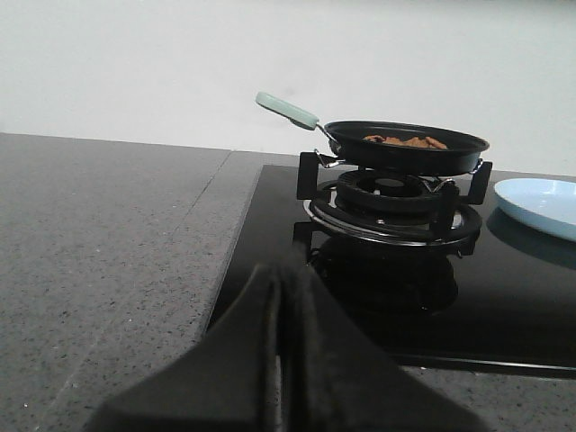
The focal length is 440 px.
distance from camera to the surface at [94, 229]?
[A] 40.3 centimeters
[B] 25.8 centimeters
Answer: A
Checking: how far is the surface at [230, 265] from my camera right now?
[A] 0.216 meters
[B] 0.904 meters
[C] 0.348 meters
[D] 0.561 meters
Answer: C
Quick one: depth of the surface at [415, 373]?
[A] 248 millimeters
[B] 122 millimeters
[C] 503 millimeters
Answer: A
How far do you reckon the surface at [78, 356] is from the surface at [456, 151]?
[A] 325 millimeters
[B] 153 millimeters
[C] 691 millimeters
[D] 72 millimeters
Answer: A
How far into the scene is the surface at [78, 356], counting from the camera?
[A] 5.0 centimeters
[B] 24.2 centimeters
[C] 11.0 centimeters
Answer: B
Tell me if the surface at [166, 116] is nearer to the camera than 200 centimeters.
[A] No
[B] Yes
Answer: B
